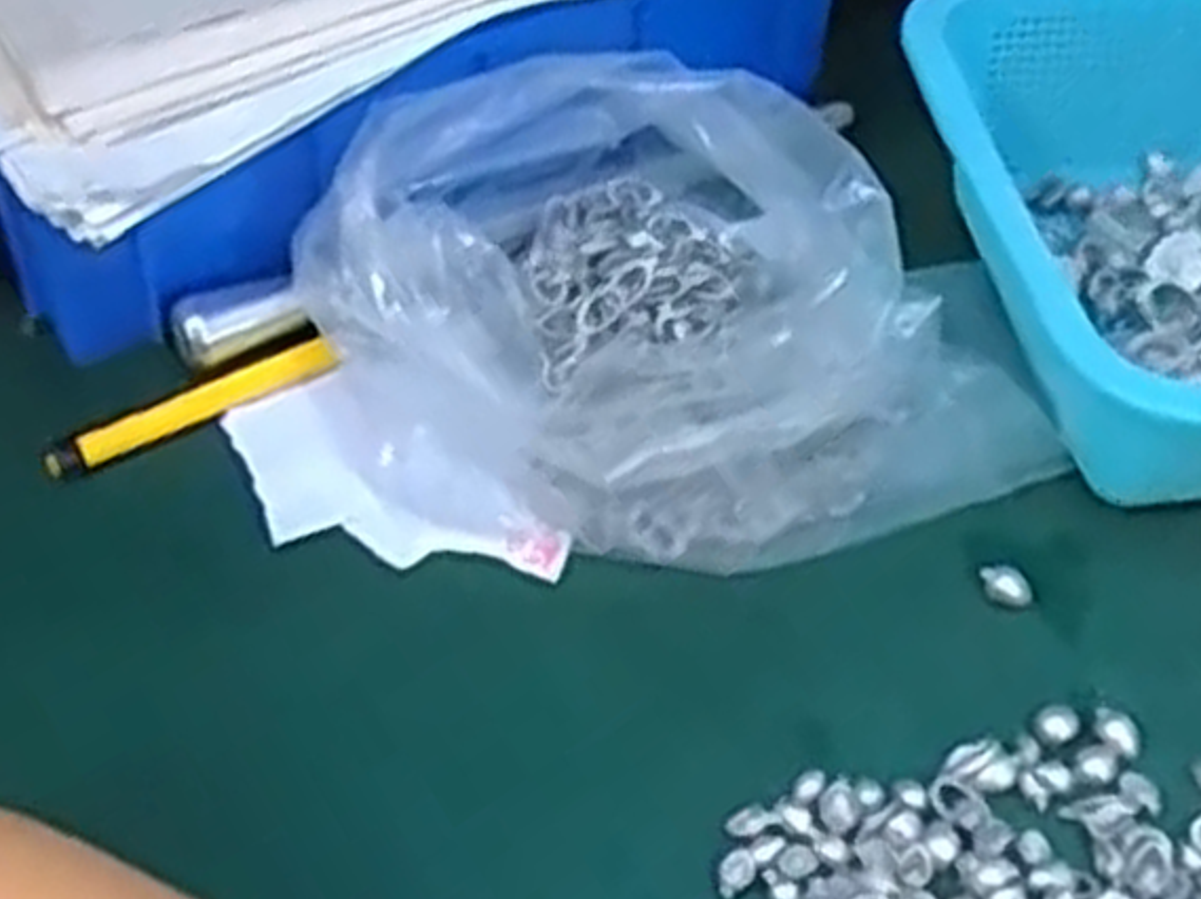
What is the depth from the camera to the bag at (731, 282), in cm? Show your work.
Edges: (296, 282), (986, 287)
Actual size parallel to the image plane ≈ 19.4 cm
Size in pixels = sqrt((986 - 296)^2 + (287 - 282)^2) = 690 px
Focal length ≈ 1690 px
Distance from the camera = focal length * actual size / size in pixels = 1690 * 19.4 / 690 = 47.5 cm
